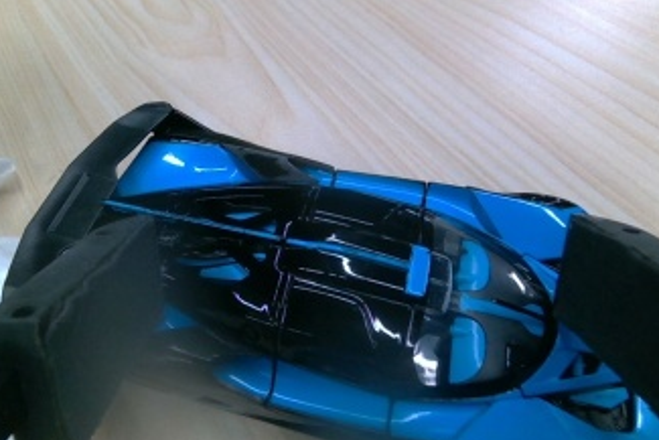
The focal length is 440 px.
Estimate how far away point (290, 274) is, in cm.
9.1
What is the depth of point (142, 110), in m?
0.119
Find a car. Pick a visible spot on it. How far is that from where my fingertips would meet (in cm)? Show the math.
Where the fingertips would meet: pixel (352, 242), depth ≈ 11.2 cm
Car: pixel (357, 284), depth ≈ 8.9 cm
Ahead = object depth − fingertip depth = 8.9 − 11.2 = -2.3 cm
Right of the fingertips ≈ -0.1 cm
Down from the fingertips ≈ 0.7 cm
Total distance = √(ahead² + right² + down²) = √((-2.3)² + (-0.1)² + 0.7²) = 2.4 cm
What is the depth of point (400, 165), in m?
0.149
